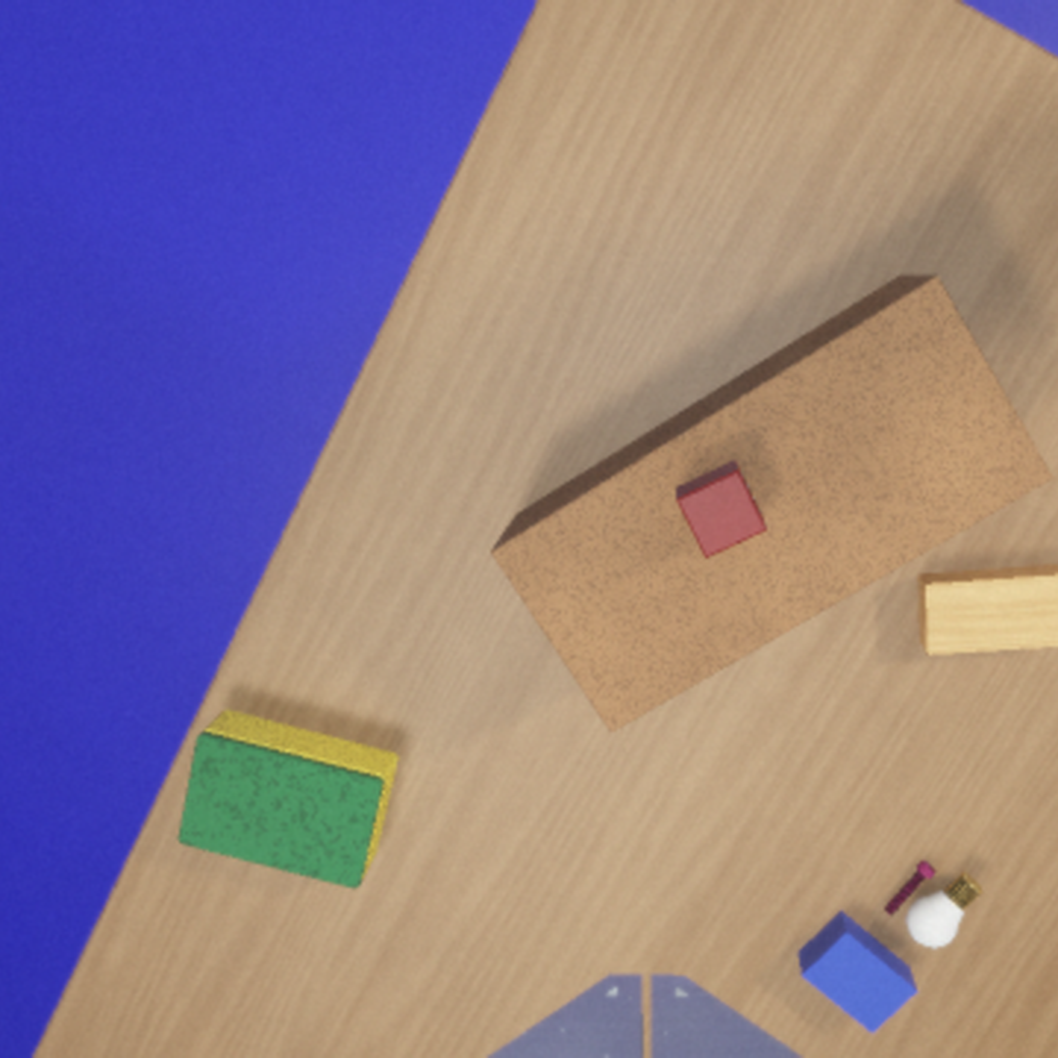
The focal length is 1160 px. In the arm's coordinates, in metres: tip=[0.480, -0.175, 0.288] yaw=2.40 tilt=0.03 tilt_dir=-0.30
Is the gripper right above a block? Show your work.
Block: pixel (721, 509)
Where the gripper would land: (667, 529)
Gap right in the picture ≈ 0.021 m
Gap up in the picture ≈ 0.014 m
Picture right, in the arm's axes = (cos(yaw), sin(yaw)) = (cos(2.40), sin(2.40)) = (-0.737, 0.675)
Picture up, in the arm's axes = (-sin(yaw), cos(yaw)) = (-0.675, -0.737)
Move = gap right × picture right + gap up × picture up = 0.021 × (-0.737, 0.675) + 0.014 × (-0.675, -0.737) = (-0.025, 0.004) m
Goal = tip + move = (0.480, -0.175) + (-0.025, 0.004) = (0.455, -0.171) m
Distance to move = √((-0.025)² + 0.004²) = 0.025 m
Lined up (within 0.02 m)? 0.025 ≥ 0.02, so no
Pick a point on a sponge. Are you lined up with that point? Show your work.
Sponge: pixel (286, 797)
Where the gripper would land: (667, 529)
Gap right in the picture ≈ -0.188 m
Gap up in the picture ≈ -0.145 m
Picture right, in the arm's axes = (cos(yaw), sin(yaw)) = (cos(2.40), sin(2.40)) = (-0.737, 0.675)
Picture up, in the arm's axes = (-sin(yaw), cos(yaw)) = (-0.675, -0.737)
Move = gap right × picture right + gap up × picture up = -0.188 × (-0.737, 0.675) + (-0.145) × (-0.675, -0.737) = (0.236, -0.020) m
Goal = tip + move = (0.480, -0.175) + (0.236, -0.020) = (0.716, -0.195) m
Distance to move = √(0.236² + (-0.020)²) = 0.237 m
Lined up (within 0.02 m)? 0.237 ≥ 0.02, so no
